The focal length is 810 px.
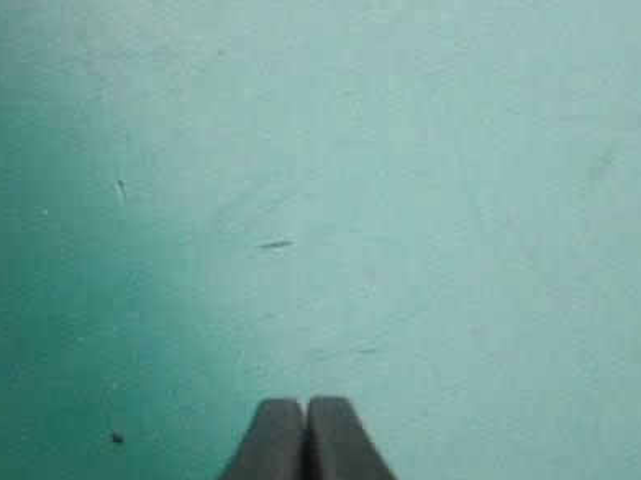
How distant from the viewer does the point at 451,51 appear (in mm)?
253

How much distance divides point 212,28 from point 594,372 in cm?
15.4

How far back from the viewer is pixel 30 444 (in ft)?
0.712

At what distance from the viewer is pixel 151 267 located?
23.3cm

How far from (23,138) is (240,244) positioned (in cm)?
7.6

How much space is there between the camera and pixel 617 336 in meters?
0.222

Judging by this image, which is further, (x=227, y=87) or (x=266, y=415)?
(x=227, y=87)

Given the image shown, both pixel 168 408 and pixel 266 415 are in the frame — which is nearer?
pixel 266 415

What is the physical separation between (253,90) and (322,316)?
0.075 meters

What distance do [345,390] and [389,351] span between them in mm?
16

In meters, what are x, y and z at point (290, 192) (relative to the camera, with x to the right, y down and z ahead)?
(-0.009, -0.014, 0.239)

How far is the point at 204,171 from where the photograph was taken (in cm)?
24.2

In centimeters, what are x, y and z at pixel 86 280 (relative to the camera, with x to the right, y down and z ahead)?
(-6.7, 1.2, 23.2)

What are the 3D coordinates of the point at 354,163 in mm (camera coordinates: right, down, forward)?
(10, -23, 242)

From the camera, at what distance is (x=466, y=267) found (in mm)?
230

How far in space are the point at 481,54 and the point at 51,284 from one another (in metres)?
0.146

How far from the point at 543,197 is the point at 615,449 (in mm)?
72

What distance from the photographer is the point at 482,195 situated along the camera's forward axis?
0.778 feet

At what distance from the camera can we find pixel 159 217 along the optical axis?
238 millimetres

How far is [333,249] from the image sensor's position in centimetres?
23.3
